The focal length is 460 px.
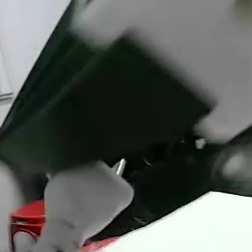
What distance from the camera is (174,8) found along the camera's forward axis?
8.3cm

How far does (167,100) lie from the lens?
9.4 centimetres

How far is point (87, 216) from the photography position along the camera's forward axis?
123 mm

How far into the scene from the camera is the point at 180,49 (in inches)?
3.39

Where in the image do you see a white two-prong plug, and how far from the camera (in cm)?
(78,206), 12.2 cm

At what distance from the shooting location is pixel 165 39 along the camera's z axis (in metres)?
0.085

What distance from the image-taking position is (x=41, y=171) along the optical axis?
12.1 centimetres

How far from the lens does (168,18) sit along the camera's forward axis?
8.3 centimetres
